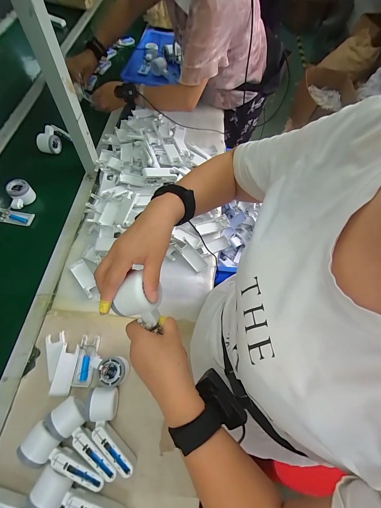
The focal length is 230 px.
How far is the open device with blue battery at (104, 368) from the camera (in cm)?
51.6
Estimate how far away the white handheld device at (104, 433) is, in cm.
46.6
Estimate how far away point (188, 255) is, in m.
0.66
